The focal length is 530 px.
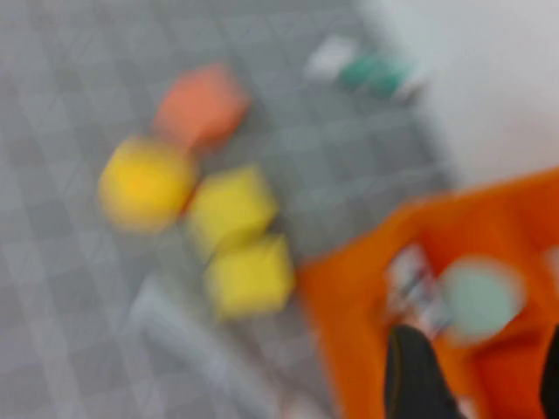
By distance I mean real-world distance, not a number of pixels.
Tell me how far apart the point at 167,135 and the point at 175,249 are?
0.275 feet

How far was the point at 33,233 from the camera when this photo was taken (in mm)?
322

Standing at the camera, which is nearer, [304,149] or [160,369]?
[160,369]

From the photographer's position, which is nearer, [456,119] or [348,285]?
[348,285]

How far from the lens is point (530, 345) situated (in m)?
0.318

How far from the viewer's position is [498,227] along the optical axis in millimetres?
319

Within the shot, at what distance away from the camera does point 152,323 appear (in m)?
0.304

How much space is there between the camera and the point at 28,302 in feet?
0.965

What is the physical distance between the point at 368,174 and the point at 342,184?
25mm

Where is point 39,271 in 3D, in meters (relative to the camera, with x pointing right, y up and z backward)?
(-0.140, -0.029, -0.313)

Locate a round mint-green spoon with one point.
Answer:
(479, 299)

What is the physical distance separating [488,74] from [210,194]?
22.9cm

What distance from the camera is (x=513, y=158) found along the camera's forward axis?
0.405 metres

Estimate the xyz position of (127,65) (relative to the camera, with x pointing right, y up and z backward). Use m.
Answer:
(-0.109, 0.112, -0.384)

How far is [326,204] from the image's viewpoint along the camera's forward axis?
38.9cm

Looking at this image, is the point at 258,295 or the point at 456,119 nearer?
the point at 258,295

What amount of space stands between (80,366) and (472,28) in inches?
13.66

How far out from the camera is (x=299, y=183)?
0.390 meters
